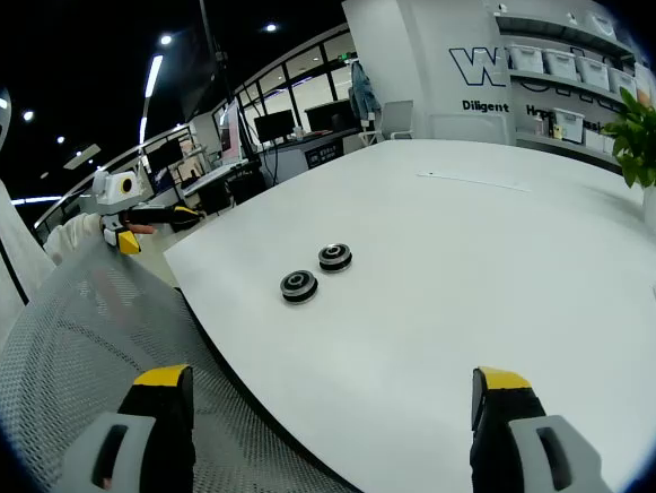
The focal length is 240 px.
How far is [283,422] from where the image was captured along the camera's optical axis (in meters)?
0.149

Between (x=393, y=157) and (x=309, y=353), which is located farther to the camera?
(x=393, y=157)

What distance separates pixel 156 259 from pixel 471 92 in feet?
13.887

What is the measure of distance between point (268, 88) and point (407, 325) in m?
5.473

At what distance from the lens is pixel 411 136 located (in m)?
2.083

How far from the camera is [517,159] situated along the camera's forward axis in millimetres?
565

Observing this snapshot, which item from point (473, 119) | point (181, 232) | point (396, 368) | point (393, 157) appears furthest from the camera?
point (181, 232)

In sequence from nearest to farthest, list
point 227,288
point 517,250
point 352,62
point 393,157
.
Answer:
point 517,250
point 227,288
point 393,157
point 352,62

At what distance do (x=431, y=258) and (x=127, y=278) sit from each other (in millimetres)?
418

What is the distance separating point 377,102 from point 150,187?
496.5cm

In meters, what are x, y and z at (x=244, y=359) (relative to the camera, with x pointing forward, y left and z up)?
(0.213, 0.085, -0.113)

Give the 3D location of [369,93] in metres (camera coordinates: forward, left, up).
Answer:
(2.165, -0.448, 1.648)

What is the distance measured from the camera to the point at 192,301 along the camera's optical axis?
323mm

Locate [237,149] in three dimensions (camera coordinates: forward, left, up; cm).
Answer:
(79.4, 33.3, 36.2)

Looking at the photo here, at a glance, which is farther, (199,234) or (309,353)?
(199,234)

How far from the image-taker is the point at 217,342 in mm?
240

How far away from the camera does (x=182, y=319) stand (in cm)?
30.4

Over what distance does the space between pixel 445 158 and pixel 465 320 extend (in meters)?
0.641

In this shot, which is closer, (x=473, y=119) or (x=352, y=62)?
(x=473, y=119)

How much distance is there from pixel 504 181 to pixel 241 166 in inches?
32.17

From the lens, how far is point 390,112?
219.9 centimetres

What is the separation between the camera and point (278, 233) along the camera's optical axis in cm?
44.8

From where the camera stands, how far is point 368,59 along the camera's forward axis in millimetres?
2050
